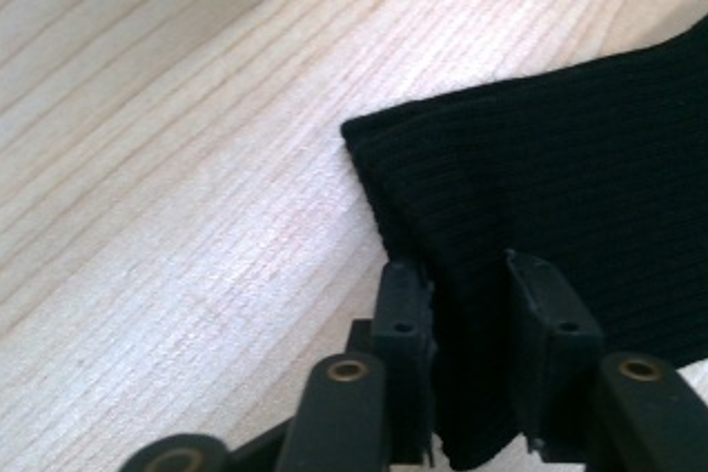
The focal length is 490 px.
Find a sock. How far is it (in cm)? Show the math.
Location: (673, 165)
Endpoints: (611, 58), (706, 355)
Span in pixels = sqrt((706 - 611)^2 + (355 - 58)^2) = 312 px
Actual span ≈ 6.7 cm
Distance = focal length * actual span / span in pixels = 490 * 6.7 / 312 = 10.5 cm
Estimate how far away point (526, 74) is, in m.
0.117
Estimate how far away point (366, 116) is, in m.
0.115
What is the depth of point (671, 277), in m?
0.100
